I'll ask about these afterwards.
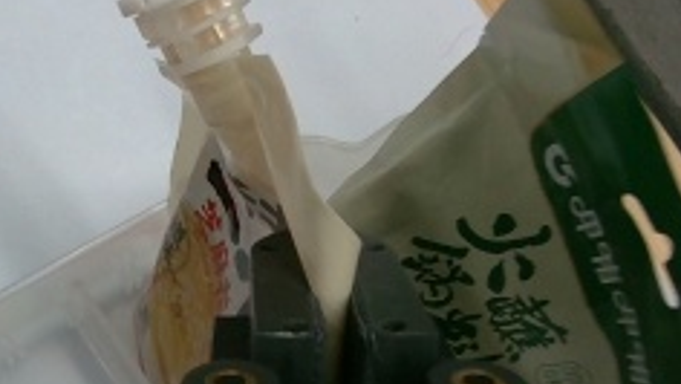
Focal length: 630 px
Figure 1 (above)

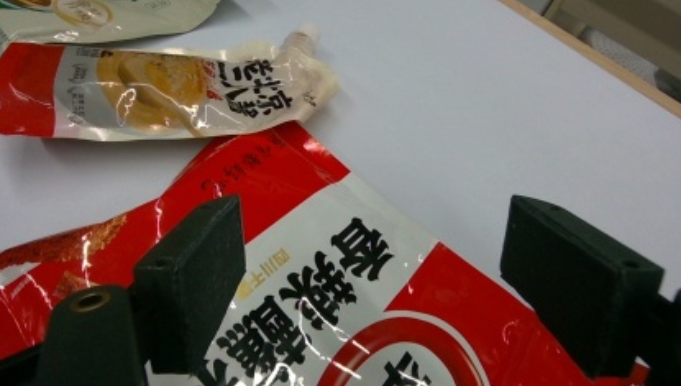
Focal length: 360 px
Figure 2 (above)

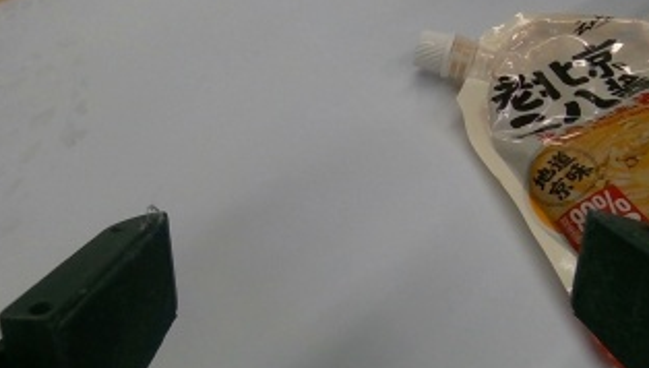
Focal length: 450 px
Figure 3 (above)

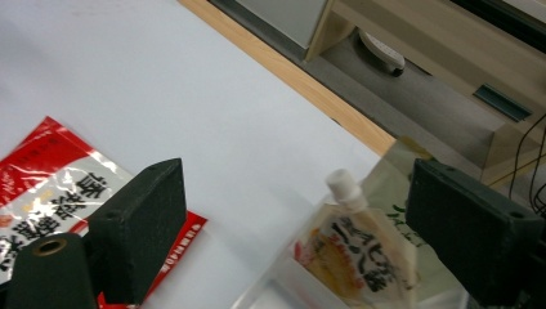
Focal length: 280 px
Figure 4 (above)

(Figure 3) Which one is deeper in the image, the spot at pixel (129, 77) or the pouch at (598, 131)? The spot at pixel (129, 77)
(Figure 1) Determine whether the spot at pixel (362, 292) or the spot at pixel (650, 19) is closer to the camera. The spot at pixel (362, 292)
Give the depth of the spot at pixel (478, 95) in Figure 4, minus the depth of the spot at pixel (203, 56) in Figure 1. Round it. 1.11 m
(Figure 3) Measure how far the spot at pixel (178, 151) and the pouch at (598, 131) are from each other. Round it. 0.18 m
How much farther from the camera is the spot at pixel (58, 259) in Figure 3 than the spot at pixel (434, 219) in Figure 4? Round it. 0.10 m
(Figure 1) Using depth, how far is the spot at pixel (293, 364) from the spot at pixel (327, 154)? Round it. 0.21 m
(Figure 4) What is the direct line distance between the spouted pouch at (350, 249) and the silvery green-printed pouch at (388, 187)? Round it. 0.08 m
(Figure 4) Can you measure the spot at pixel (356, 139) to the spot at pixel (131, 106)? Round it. 0.34 m
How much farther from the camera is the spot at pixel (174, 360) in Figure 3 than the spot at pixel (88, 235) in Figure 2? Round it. 0.03 m
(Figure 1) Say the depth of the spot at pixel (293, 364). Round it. 0.08 m
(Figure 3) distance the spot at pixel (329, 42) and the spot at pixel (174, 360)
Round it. 0.18 m
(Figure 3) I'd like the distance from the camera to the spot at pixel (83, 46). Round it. 0.28 m
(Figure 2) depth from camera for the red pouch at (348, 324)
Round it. 0.14 m
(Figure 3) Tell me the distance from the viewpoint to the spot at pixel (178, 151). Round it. 0.21 m
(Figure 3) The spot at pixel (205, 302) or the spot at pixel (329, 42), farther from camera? The spot at pixel (329, 42)
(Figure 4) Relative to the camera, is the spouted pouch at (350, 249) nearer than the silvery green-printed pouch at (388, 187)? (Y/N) Y
